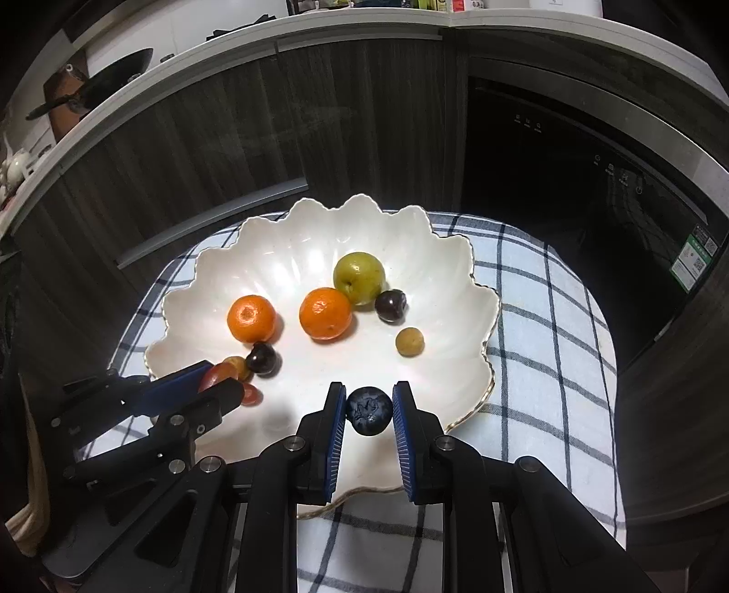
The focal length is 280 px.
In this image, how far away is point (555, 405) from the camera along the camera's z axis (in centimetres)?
18.4

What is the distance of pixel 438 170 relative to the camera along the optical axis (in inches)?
26.23

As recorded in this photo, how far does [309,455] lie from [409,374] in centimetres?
15.0

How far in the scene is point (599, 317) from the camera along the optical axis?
0.760 ft

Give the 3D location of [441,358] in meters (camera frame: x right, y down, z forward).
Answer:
(0.056, 0.034, 0.210)

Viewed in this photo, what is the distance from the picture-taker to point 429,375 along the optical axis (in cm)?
20.9

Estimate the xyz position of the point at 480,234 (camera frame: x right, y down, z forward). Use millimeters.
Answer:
(137, -98, 316)

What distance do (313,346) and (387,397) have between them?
137 mm

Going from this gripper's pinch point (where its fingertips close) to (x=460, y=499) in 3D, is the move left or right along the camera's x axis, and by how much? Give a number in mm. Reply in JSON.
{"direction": "right", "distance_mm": 21}

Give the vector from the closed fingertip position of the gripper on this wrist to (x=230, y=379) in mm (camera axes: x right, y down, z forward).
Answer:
(-75, -2, 6)

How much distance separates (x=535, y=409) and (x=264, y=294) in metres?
0.279

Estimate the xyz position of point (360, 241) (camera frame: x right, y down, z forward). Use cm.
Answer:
(-0.8, -7.5, 28.0)

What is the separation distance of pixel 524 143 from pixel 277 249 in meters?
0.479

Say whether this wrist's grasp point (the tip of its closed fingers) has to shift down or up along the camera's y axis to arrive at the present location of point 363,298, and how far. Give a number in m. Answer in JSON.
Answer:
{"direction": "up", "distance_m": 0.051}

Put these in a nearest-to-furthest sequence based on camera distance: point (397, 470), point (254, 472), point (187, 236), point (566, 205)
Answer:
point (254, 472) < point (397, 470) < point (566, 205) < point (187, 236)

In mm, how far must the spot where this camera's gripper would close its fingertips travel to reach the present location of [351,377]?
95

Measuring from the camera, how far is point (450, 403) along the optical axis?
164 millimetres

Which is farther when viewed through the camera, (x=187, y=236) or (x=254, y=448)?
(x=187, y=236)

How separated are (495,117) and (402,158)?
0.850 ft

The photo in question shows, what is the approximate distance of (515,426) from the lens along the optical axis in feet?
0.599

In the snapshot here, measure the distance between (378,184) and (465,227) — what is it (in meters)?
0.408

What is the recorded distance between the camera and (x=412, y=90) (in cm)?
47.6

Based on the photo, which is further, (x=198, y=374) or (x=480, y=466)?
(x=198, y=374)

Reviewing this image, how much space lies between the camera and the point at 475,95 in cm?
44.5

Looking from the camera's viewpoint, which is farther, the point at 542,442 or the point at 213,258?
the point at 213,258

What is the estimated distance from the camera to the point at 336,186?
2.067 ft

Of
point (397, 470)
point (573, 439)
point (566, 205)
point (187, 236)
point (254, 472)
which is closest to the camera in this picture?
point (254, 472)
